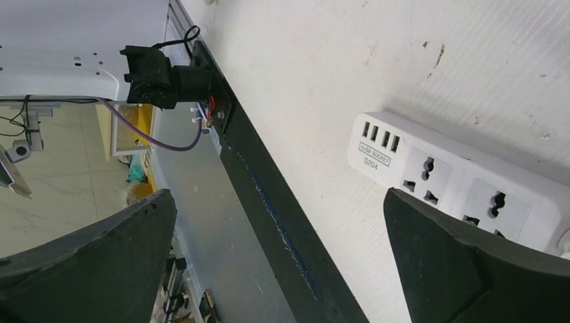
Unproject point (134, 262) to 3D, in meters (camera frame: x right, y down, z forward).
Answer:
(-0.045, 0.030, 0.108)

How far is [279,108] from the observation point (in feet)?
1.470

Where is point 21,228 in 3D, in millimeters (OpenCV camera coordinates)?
(-1842, 473, 2488)

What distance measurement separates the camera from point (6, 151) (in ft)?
2.805

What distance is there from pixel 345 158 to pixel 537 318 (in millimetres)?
295

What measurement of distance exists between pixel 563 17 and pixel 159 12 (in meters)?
0.803

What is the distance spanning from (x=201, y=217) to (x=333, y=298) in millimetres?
402

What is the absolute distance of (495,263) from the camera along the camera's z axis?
7.4cm

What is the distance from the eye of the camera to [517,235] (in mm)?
199

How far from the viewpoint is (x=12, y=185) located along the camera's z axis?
777mm

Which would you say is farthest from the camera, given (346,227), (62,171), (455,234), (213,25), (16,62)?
(62,171)

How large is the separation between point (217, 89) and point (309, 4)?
0.259 meters

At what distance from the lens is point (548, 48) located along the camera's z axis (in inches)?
7.94

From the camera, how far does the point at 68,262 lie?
76 millimetres

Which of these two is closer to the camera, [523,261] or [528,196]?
[523,261]

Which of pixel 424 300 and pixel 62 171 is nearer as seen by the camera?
pixel 424 300

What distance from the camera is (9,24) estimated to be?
2.271ft

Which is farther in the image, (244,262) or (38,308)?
(244,262)

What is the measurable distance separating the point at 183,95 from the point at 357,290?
410mm

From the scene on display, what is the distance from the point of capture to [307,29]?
0.387 metres

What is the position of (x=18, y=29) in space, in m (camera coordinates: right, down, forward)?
(-0.537, -0.267, 0.706)

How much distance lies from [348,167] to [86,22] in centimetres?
70.3

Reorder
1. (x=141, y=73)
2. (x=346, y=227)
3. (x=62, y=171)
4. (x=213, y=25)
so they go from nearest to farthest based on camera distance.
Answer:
(x=346, y=227) < (x=141, y=73) < (x=213, y=25) < (x=62, y=171)
